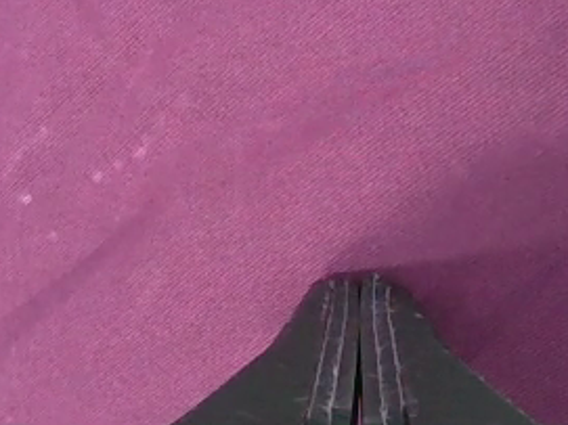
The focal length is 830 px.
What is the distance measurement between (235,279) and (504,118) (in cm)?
5.9

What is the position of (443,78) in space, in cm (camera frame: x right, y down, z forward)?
(2.7, -2.3, 13.9)

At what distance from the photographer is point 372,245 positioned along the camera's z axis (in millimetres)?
148

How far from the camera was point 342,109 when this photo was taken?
0.146 metres

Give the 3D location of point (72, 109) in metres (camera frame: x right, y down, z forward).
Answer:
(-0.041, -0.020, 0.166)

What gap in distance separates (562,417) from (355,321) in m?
0.048

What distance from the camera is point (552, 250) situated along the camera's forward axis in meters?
0.137

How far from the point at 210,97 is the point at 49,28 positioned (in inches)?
1.45

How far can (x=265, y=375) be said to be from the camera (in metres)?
0.097

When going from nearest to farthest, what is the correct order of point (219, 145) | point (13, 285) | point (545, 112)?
1. point (545, 112)
2. point (219, 145)
3. point (13, 285)

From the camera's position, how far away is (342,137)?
0.147 m

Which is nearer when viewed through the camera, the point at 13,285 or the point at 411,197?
the point at 411,197

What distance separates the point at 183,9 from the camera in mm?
154

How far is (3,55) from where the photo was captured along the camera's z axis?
0.170 metres

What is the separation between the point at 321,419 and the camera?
0.083 metres

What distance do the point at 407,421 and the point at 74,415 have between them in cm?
11.3

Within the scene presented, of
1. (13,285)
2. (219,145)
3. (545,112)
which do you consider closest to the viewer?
(545,112)

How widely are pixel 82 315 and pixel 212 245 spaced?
33 mm

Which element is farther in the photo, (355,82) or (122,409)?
(122,409)

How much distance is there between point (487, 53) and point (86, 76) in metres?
0.078

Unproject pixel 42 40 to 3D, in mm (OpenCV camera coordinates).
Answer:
(-47, -34, 166)

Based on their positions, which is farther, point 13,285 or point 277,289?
point 13,285

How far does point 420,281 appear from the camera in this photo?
0.146 metres
